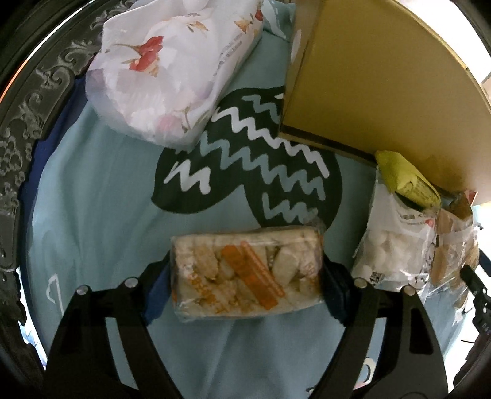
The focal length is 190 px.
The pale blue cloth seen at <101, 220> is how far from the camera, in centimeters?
I'd say 11.6 cm.
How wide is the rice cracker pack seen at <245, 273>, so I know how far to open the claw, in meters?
About 0.014 m, judging by the image.
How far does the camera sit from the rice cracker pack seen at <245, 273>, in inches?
About 3.4 in from the camera.
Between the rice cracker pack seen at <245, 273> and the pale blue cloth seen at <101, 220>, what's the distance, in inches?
About 4.6 in apart.
